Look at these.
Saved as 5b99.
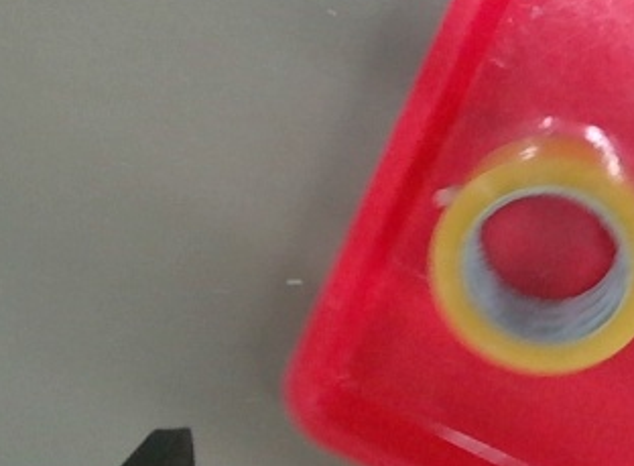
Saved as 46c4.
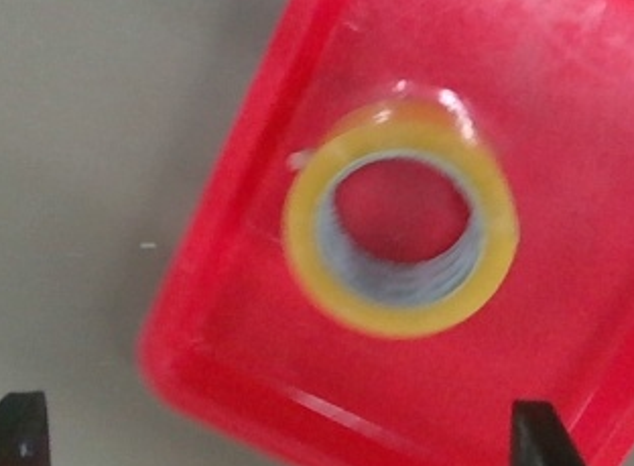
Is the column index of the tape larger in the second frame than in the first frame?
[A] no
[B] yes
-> [A] no
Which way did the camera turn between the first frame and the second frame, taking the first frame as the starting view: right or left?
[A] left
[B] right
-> [B] right
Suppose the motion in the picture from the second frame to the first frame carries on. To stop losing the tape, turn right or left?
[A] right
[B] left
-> [A] right
